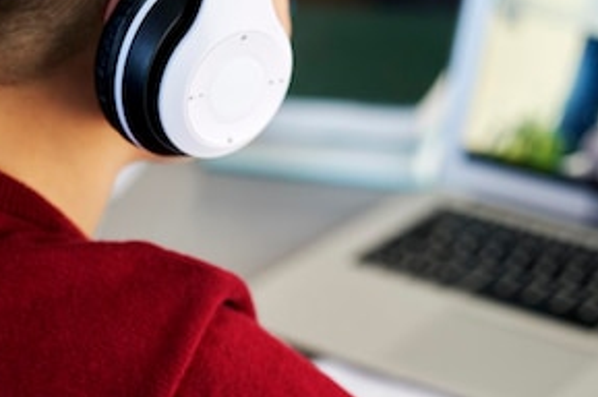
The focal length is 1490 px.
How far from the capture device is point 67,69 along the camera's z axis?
0.71 metres

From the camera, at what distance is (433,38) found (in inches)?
57.9

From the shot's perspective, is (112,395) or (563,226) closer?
(112,395)

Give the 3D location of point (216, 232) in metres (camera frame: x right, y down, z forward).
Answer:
(-0.07, 0.03, 1.25)

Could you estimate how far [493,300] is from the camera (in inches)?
43.3

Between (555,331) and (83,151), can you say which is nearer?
(83,151)

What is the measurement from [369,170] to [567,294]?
0.28 m

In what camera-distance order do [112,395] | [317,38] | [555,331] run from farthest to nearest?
[317,38] > [555,331] > [112,395]

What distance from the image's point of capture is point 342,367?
1.04 m

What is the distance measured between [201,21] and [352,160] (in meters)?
0.65

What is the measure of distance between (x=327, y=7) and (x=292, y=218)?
1.30ft

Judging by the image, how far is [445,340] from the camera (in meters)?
1.05

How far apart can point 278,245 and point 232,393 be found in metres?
0.60

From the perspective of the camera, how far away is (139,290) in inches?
25.5

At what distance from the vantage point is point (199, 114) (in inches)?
27.3

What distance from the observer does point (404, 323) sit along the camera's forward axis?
1077 mm

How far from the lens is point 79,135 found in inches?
29.3

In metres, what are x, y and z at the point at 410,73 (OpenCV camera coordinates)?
(0.10, -0.12, 1.39)

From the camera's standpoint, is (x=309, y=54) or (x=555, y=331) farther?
(x=309, y=54)

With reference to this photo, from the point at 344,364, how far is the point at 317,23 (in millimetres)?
568

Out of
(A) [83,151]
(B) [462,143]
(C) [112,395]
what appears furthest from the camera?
(B) [462,143]

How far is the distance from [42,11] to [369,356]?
0.43 metres

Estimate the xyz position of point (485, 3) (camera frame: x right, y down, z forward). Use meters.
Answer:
(0.16, -0.16, 1.25)
